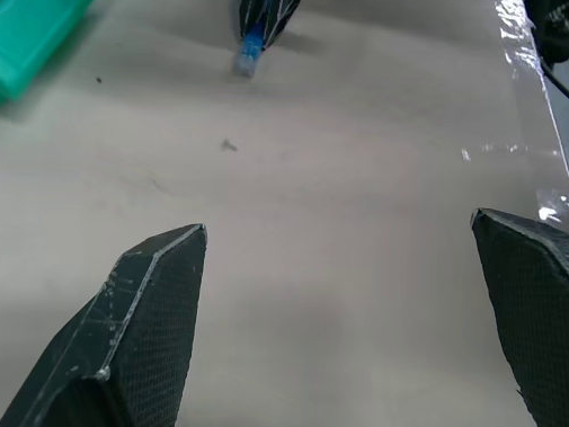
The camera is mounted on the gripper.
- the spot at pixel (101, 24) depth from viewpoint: 24cm
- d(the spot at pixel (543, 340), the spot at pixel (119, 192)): 16cm
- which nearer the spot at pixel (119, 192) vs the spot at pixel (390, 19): the spot at pixel (119, 192)
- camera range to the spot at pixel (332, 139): 21cm
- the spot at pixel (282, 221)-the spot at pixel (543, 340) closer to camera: the spot at pixel (543, 340)
